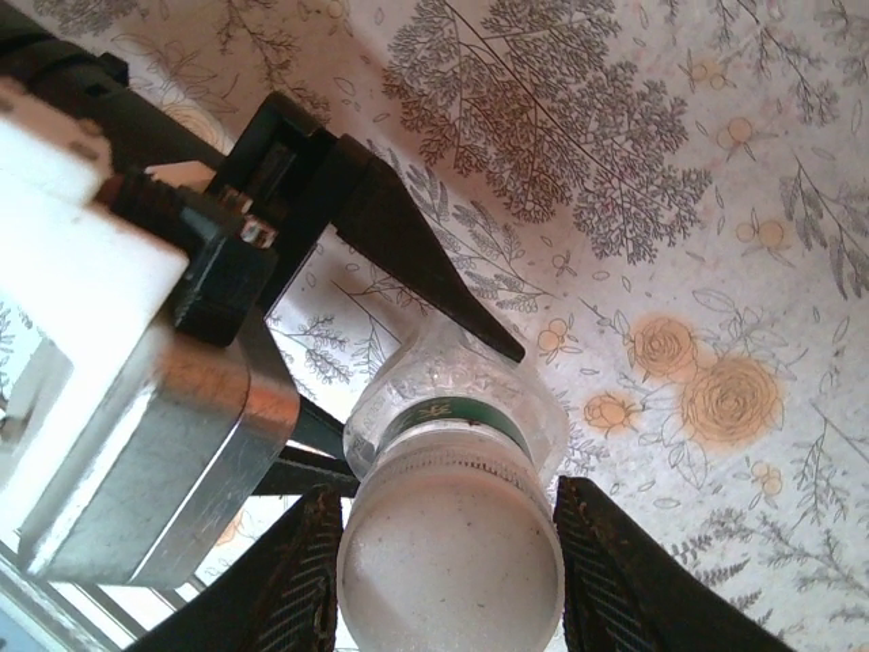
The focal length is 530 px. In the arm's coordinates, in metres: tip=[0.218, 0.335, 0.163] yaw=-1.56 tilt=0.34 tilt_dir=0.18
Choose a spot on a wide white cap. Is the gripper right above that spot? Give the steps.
Wide white cap: at (448, 564)
Spot straight below the gripper: (447, 508)
Error right in the picture ≈ 0.001 m
Error up in the picture ≈ -0.004 m
Picture right, in the arm's axes = (cos(yaw), sin(yaw)) = (cos(-1.56), sin(-1.56)) = (0.011, -1.000)
Picture up, in the arm's axes = (-sin(yaw), cos(yaw)) = (1.000, 0.011)
Move = error right × picture right + error up × picture up = 0.001 × (0.011, -1.000) + (-0.004) × (1.000, 0.011) = (-0.004, -0.001) m
Target = tip + move = (0.218, 0.335) + (-0.004, -0.001) = (0.214, 0.334) m
Length of the move = √((-0.004)² + (-0.001)²) = 0.004 m
Lined up (within 0.02 m)? 0.004 < 0.02, so yes
